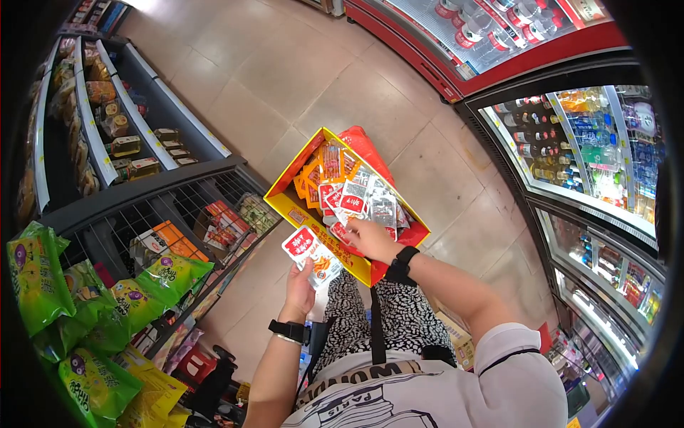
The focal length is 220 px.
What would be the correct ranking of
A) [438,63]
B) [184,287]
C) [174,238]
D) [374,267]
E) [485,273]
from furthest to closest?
[485,273] > [438,63] > [374,267] > [174,238] > [184,287]

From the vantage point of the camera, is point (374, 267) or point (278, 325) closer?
point (278, 325)

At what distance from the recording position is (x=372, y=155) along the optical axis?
630mm

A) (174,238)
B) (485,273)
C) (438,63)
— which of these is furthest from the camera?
(485,273)

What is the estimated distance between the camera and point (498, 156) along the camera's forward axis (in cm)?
83.5

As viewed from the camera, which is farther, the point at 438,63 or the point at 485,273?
the point at 485,273

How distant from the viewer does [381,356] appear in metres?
0.308

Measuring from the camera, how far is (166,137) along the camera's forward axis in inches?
29.85

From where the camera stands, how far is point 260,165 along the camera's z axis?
1073mm

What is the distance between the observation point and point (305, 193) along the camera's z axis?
1.855 feet

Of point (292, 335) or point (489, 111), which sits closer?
point (292, 335)

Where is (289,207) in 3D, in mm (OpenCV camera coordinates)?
(-121, -14, 523)

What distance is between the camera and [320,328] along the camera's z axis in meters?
0.382

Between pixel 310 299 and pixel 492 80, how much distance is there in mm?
843

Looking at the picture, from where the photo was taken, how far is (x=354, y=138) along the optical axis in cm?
63.8

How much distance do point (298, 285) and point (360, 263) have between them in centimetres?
21.3

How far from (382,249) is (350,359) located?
0.217 m

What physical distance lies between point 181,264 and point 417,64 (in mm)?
1103

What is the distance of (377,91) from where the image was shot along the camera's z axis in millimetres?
946

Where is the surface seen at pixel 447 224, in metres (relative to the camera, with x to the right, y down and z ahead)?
(0.588, 0.063, 1.091)

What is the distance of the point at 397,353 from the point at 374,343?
4.5cm

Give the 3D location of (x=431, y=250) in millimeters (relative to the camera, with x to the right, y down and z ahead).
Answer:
(526, 214, 1162)

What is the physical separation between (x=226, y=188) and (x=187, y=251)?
1.328ft
